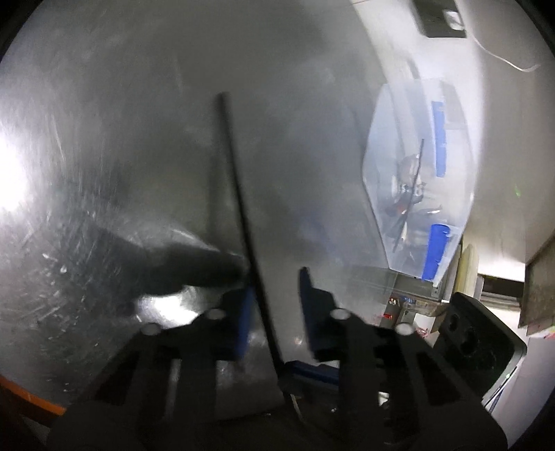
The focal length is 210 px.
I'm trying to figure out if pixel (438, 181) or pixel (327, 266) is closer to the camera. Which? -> pixel (327, 266)
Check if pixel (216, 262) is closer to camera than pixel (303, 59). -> yes
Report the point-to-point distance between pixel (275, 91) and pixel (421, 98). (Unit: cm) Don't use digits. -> forty-four centimetres
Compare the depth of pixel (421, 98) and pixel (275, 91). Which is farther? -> pixel (421, 98)
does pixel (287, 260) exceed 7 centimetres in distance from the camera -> yes
